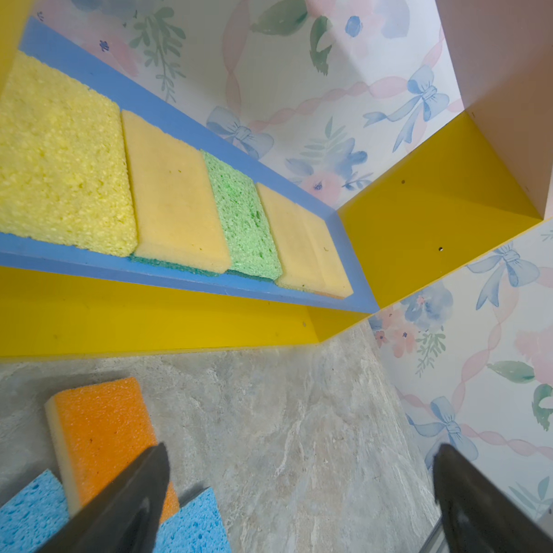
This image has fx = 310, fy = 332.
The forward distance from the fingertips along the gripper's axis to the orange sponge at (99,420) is one hundred eighteen millimetres.
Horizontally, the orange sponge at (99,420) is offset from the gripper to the left.
